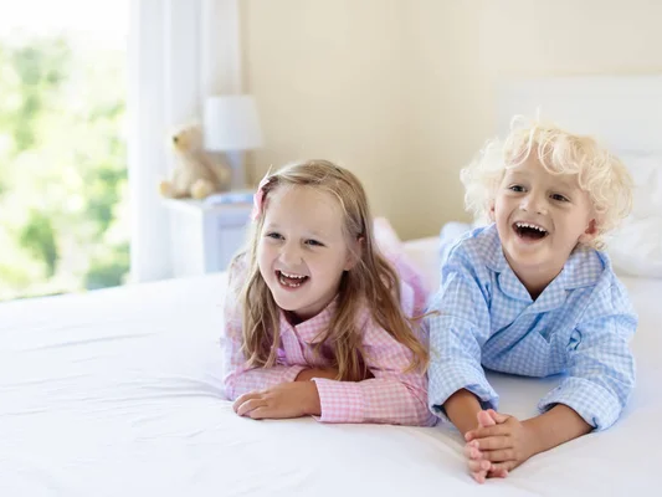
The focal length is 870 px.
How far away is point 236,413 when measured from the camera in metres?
1.46

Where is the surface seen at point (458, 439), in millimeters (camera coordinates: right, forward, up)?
(205, 1394, -306)

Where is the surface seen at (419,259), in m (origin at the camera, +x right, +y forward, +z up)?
(0.25, 2.51, -0.03)

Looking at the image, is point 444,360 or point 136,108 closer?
point 444,360

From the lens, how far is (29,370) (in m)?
1.66

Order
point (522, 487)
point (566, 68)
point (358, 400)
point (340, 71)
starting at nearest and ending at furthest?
1. point (522, 487)
2. point (358, 400)
3. point (566, 68)
4. point (340, 71)

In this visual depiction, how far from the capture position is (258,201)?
1604 mm

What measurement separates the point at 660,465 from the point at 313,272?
0.64 m

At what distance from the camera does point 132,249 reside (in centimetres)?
344

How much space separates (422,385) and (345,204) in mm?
345

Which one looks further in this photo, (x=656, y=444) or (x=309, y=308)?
(x=309, y=308)

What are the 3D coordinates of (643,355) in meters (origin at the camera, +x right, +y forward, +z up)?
(0.63, 1.76, -0.22)

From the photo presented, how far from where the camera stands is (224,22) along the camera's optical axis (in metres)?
3.41

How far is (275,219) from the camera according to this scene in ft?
5.06

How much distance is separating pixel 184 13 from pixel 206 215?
84 centimetres

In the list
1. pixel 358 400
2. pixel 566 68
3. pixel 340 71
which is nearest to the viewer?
pixel 358 400

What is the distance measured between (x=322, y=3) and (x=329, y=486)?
2.79m

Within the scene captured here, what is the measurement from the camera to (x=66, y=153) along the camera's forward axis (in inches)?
137

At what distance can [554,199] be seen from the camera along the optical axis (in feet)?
5.13

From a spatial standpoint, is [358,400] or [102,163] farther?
[102,163]

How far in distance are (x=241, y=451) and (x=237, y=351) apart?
346 mm

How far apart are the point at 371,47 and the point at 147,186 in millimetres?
1138

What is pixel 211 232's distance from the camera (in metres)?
3.13
